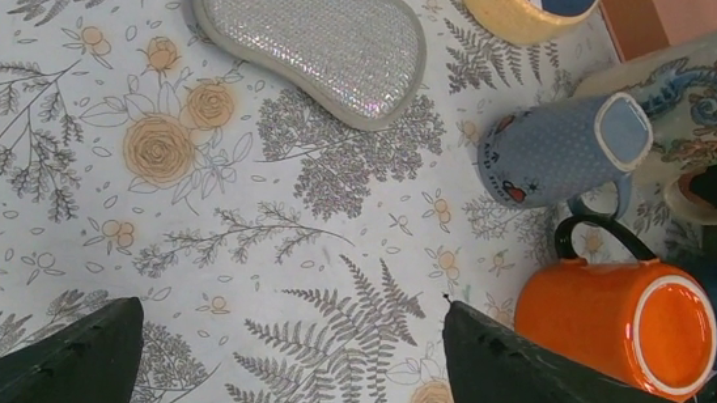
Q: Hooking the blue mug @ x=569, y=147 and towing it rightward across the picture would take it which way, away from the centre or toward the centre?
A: Away from the centre
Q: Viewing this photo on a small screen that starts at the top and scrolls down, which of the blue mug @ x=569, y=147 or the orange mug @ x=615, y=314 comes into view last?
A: The orange mug
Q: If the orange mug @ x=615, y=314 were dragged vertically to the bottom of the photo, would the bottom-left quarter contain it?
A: No
